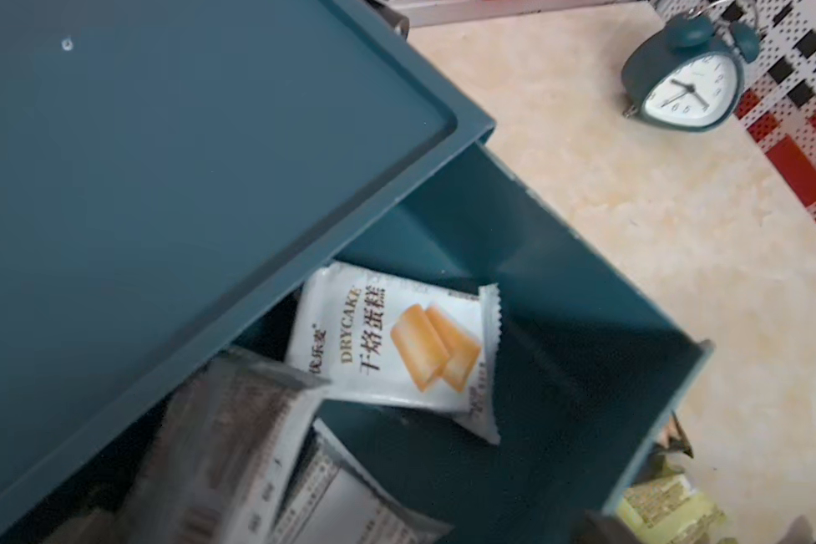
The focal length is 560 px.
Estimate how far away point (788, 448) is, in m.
0.406
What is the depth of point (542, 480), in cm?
19.3
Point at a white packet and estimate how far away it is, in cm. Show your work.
Position in the image: (403, 340)
Endpoints: (296, 318), (494, 364)
Span in the image = sqrt((494 - 296)**2 + (364 - 318)**2) = 203 px
True span ~ 7.4 cm
Distance from the camera = focal length * true span / span in the image = 560 * 7.4 / 203 = 20.4 cm
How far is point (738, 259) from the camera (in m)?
0.482
